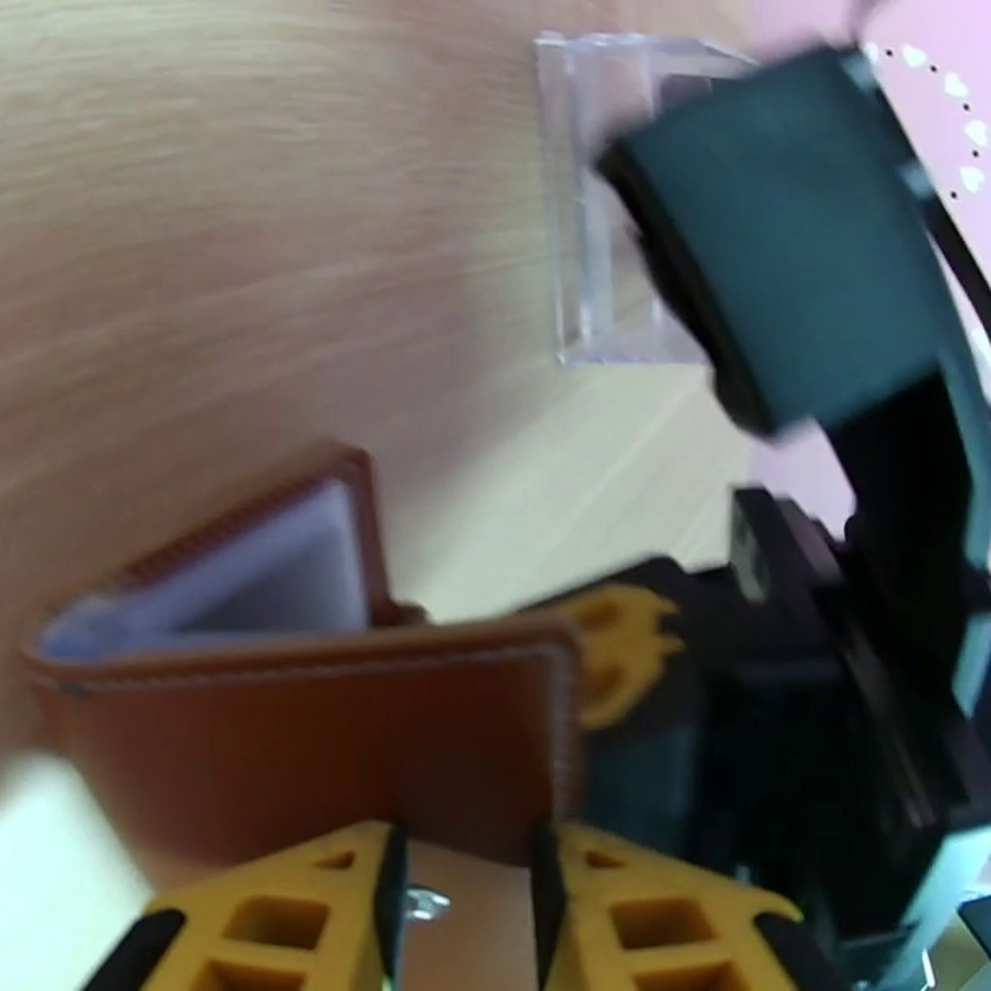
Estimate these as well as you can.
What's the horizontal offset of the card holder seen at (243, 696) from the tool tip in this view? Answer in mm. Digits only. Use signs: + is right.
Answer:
-28
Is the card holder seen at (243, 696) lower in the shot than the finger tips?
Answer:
no
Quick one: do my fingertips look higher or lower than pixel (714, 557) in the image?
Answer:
lower
